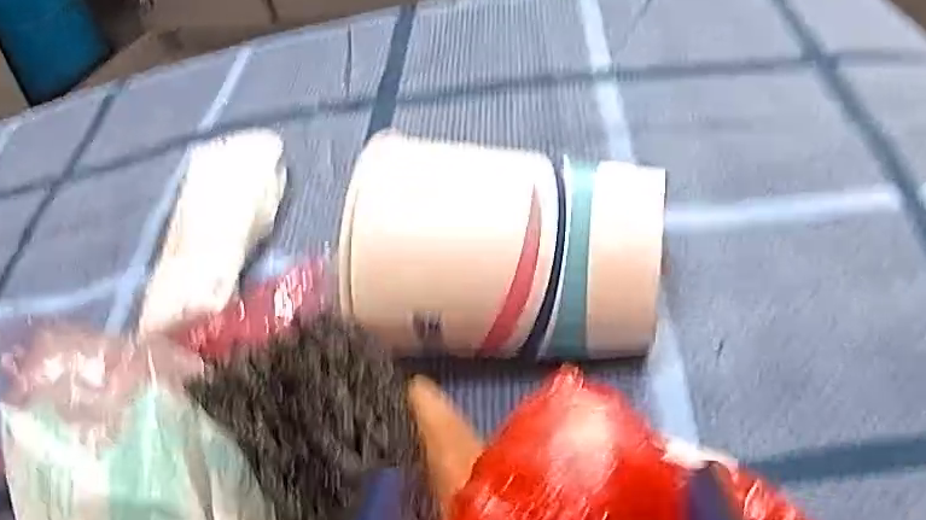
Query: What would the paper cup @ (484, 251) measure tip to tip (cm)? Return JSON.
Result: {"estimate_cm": 8.7}
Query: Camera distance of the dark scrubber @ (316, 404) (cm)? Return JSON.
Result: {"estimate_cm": 14.7}
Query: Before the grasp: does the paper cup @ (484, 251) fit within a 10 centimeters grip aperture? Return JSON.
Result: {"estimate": true}
